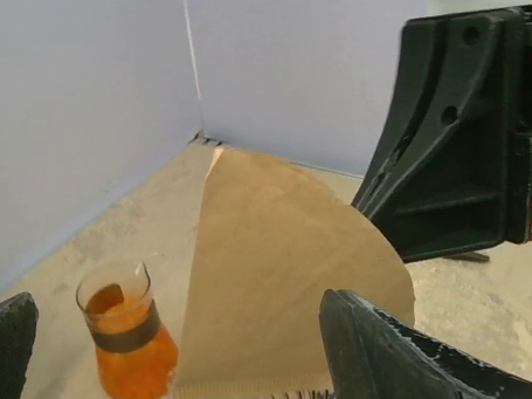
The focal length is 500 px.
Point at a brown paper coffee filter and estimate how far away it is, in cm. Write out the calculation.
Position in the image: (287, 243)
Opposite edges: (288, 389), (319, 181)
Apparent span = √((319 − 288)² + (389 − 181)²) = 210 px
Physical span ≈ 8.4 cm
Distance = focal length × physical span / apparent span = 500 × 8.4 / 210 = 20.0 cm
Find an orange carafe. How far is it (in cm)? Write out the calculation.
Position in the image: (145, 366)
Opposite edges: (95, 343), (161, 324)
Apparent span = √((161 − 95)² + (343 − 324)²) = 69 px
Physical span ≈ 6.5 cm
Distance = focal length × physical span / apparent span = 500 × 6.5 / 69 = 47.1 cm
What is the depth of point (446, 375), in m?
0.084
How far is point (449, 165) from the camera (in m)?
0.220
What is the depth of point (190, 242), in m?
0.722
